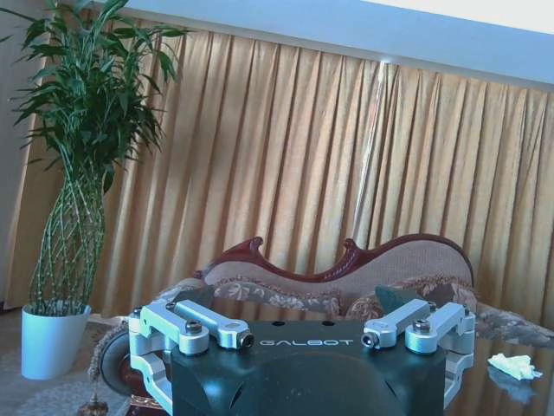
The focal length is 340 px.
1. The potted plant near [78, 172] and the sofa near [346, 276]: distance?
1.65 m
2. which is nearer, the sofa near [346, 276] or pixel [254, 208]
the sofa near [346, 276]
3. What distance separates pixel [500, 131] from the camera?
2.70 m
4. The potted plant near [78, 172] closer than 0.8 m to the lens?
no
